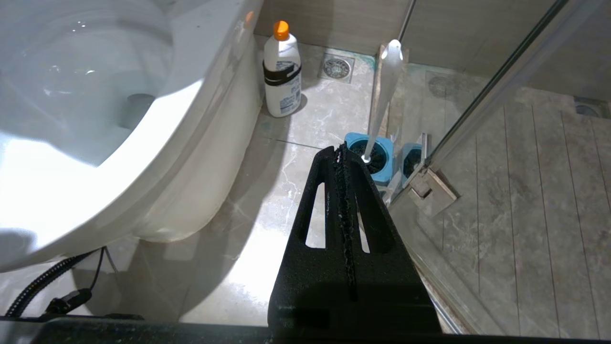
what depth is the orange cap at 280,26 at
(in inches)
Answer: 23.9 inches
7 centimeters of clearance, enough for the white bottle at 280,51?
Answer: no
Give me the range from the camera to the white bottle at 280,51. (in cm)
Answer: 62.9 centimeters
